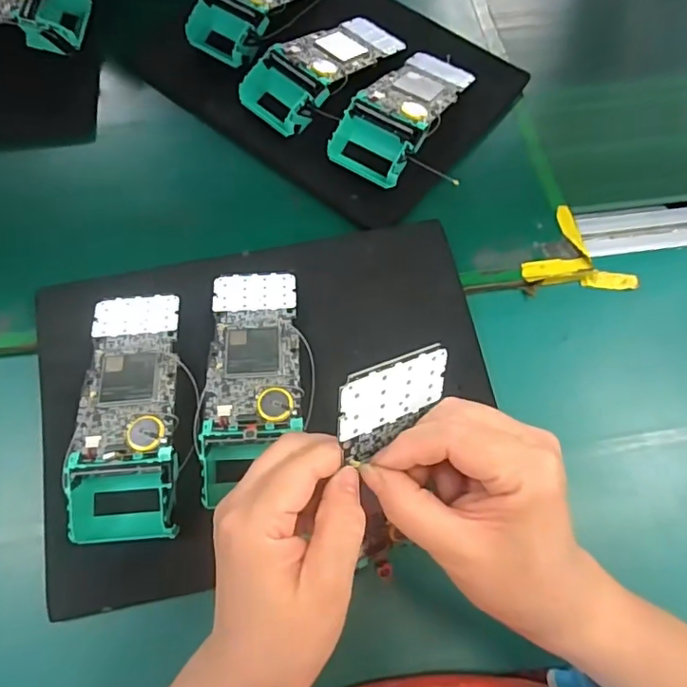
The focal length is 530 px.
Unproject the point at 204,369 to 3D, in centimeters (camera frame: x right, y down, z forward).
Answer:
(-10.2, 1.8, 38.7)

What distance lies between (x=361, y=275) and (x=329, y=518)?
24.1cm

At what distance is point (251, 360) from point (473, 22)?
0.461 metres

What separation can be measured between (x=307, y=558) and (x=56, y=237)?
1.281 feet

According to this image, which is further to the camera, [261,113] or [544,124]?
[544,124]

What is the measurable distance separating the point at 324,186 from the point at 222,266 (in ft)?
0.403

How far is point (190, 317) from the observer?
41.3 cm

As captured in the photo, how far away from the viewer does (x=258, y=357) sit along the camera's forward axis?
0.391 metres

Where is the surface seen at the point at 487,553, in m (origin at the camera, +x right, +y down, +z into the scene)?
(0.063, 0.092, 0.245)

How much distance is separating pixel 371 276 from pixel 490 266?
105 millimetres

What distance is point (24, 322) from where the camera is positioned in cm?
42.2

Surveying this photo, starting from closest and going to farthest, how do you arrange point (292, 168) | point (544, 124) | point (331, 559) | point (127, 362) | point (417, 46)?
1. point (331, 559)
2. point (127, 362)
3. point (292, 168)
4. point (417, 46)
5. point (544, 124)

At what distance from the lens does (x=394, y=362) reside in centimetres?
25.4

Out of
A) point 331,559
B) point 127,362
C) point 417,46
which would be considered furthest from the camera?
point 417,46

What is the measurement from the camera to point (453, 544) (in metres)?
0.250

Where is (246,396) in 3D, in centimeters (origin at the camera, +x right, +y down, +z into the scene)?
(-6.9, 3.7, 37.8)

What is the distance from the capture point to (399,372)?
260mm

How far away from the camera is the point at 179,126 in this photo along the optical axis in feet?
1.648

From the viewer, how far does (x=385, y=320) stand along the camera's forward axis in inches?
17.25

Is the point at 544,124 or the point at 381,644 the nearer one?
the point at 381,644

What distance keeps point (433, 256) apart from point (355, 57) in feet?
0.718

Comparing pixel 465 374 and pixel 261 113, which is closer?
pixel 465 374

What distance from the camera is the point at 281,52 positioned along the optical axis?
1.551 ft
